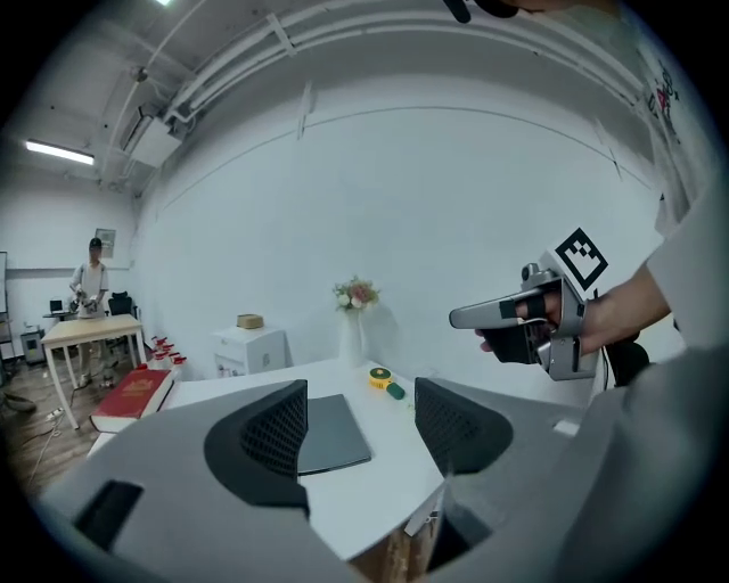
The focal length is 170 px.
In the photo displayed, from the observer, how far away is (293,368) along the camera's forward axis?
2.073 feet

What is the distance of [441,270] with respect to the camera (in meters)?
0.759

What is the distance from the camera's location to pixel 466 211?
720mm

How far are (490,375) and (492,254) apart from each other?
0.605 meters

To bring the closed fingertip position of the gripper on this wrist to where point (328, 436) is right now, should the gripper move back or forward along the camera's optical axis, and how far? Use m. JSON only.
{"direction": "forward", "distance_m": 0.198}

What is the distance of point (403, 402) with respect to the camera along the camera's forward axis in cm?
43.3

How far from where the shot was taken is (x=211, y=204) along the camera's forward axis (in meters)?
1.143

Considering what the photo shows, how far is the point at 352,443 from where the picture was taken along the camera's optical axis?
290mm

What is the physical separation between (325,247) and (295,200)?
379 millimetres

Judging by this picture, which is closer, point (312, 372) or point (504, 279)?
point (312, 372)

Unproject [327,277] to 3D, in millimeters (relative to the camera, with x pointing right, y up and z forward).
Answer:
(-187, 83, 885)

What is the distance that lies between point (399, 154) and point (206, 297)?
68.25 inches

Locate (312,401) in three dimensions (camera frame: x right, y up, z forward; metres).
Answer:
(-0.143, -0.307, 0.431)

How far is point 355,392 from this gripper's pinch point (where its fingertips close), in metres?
0.459

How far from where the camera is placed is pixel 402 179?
78.4 centimetres

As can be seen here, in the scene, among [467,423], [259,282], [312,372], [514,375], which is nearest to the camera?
[467,423]

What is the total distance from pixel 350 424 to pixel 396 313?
1.777 feet

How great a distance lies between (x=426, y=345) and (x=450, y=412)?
79.7 cm

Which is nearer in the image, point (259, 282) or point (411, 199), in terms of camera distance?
point (411, 199)

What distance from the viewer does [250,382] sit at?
49.7 cm

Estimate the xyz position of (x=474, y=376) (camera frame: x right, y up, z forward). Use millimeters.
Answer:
(561, -421, 733)

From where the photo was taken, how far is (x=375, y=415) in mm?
389

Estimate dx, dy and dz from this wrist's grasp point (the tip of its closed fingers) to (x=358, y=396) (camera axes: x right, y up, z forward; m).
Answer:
(-0.023, -0.256, 0.358)

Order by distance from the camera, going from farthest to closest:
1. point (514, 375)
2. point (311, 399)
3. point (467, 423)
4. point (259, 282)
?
point (259, 282) → point (514, 375) → point (311, 399) → point (467, 423)

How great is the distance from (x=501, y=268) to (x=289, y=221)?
1167 millimetres

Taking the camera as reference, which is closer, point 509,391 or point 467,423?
point 467,423

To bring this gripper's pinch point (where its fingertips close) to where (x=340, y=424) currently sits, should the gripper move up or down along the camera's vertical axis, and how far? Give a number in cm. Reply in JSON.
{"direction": "down", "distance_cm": 25.8}
